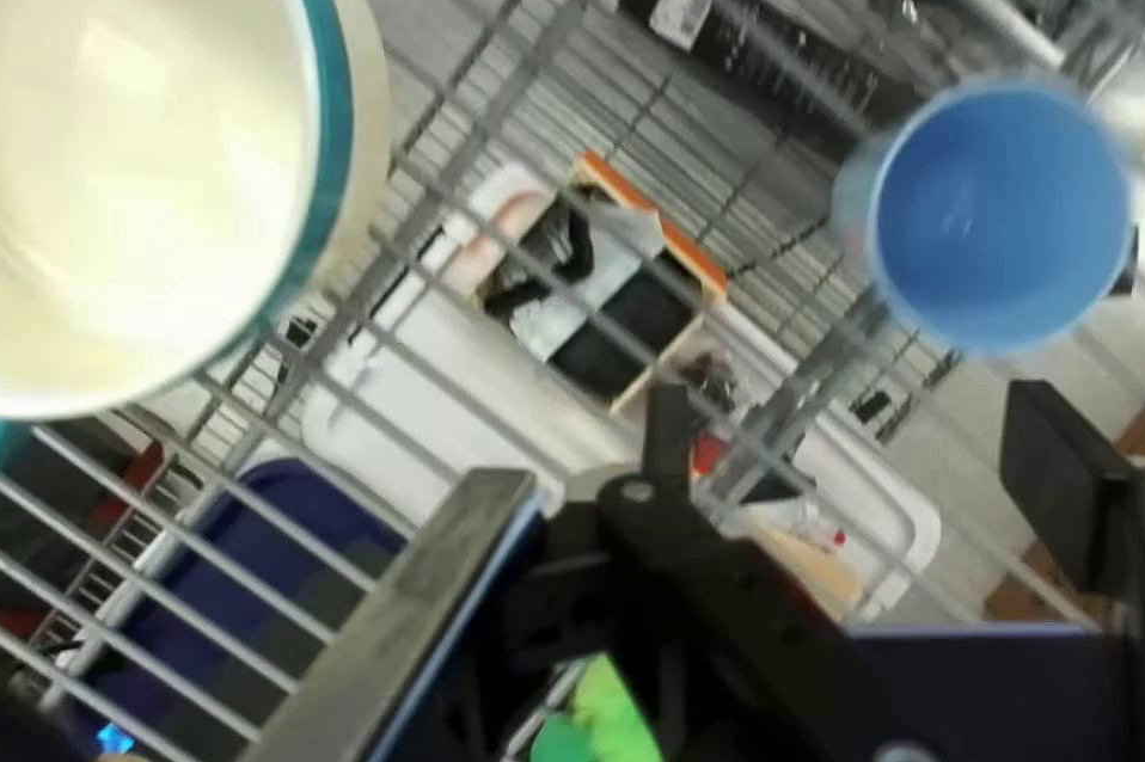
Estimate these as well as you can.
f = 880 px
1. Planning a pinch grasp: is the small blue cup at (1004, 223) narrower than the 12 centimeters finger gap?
yes
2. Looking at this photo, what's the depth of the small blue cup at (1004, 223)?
7.4 inches
